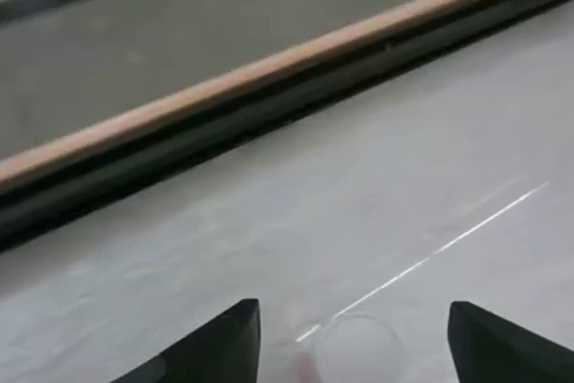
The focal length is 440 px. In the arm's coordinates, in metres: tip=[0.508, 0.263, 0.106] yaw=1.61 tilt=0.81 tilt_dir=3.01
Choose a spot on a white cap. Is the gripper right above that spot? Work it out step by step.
White cap: pixel (357, 360)
Spot straight below the gripper: (307, 370)
Error right in the picture ≈ 0.020 m
Error up in the picture ≈ 0.004 m
Picture right, in the arm's axes = (cos(yaw), sin(yaw)) = (cos(1.61), sin(1.61)) = (-0.039, 0.999)
Picture up, in the arm's axes = (-sin(yaw), cos(yaw)) = (-0.999, -0.039)
Move = error right × picture right + error up × picture up = 0.020 × (-0.039, 0.999) + 0.004 × (-0.999, -0.039) = (-0.005, 0.020) m
Target = tip + move = (0.508, 0.263) + (-0.005, 0.020) = (0.503, 0.283) m
Distance to move = √((-0.005)² + 0.020²) = 0.021 m
Lined up (within 0.02 m)? 0.021 ≥ 0.02, so no
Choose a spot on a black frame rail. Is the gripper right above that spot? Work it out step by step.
Black frame rail: pixel (151, 170)
Spot straight below the gripper: (307, 370)
Error right in the picture ≈ -0.075 m
Error up in the picture ≈ 0.086 m
Picture right, in the arm's axes = (cos(yaw), sin(yaw)) = (cos(1.61), sin(1.61)) = (-0.039, 0.999)
Picture up, in the arm's axes = (-sin(yaw), cos(yaw)) = (-0.999, -0.039)
Move = error right × picture right + error up × picture up = -0.075 × (-0.039, 0.999) + 0.086 × (-0.999, -0.039) = (-0.083, -0.078) m
Target = tip + move = (0.508, 0.263) + (-0.083, -0.078) = (0.425, 0.185) m
Distance to move = √((-0.083)² + (-0.078)²) = 0.114 m
Lined up (within 0.02 m)? 0.114 ≥ 0.02, so no
